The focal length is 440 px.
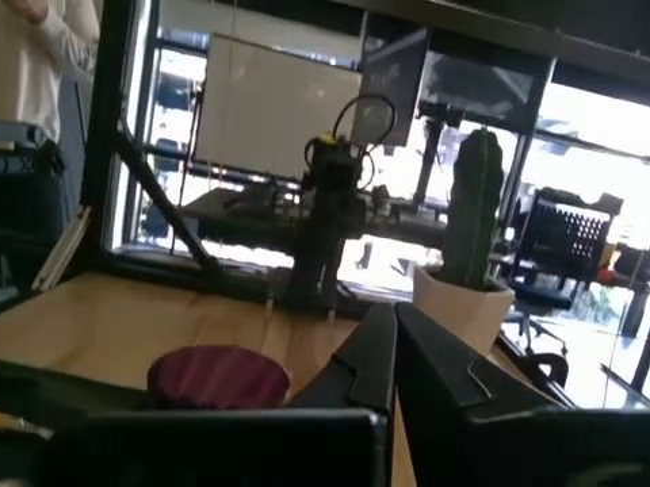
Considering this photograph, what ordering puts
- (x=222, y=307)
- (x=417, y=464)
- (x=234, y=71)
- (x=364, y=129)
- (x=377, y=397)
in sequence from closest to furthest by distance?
(x=377, y=397), (x=417, y=464), (x=222, y=307), (x=364, y=129), (x=234, y=71)

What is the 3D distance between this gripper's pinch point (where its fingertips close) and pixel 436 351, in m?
0.033

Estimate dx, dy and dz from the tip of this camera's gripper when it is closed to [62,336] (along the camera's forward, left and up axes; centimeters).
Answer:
(42.7, 32.5, -9.0)

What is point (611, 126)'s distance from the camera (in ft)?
11.357

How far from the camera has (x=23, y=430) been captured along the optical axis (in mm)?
357

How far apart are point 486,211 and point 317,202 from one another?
0.763 feet

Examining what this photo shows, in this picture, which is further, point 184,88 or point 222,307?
point 184,88

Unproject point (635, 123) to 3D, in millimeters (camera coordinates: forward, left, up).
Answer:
(3446, -2562, 989)

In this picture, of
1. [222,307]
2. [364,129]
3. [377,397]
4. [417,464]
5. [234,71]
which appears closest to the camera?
[377,397]

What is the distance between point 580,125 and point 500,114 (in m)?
0.671

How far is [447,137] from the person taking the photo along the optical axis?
157.1 centimetres

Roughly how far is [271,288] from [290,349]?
0.182 metres

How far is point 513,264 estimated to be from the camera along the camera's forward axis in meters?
2.690

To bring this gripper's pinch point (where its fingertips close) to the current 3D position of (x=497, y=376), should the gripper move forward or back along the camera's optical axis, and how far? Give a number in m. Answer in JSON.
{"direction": "back", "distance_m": 0.042}

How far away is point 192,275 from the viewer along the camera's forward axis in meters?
0.793

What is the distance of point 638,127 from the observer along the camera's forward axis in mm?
3448

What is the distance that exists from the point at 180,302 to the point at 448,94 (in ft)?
10.921

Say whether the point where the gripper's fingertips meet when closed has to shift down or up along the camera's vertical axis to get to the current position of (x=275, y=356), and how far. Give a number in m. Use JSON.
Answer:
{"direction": "down", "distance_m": 0.131}

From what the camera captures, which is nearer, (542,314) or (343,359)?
(343,359)

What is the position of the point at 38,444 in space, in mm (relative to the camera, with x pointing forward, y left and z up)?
(354, 222, -157)

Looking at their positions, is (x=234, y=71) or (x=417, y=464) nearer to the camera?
(x=417, y=464)

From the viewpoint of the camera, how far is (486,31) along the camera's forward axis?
3.423 m

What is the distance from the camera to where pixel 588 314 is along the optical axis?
3398 mm

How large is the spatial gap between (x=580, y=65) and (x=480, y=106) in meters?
0.882

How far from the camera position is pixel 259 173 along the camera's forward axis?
3.491 m

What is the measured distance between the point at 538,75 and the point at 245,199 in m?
3.121

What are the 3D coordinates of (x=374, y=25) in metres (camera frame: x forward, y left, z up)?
(3.458, -0.393, 1.728)
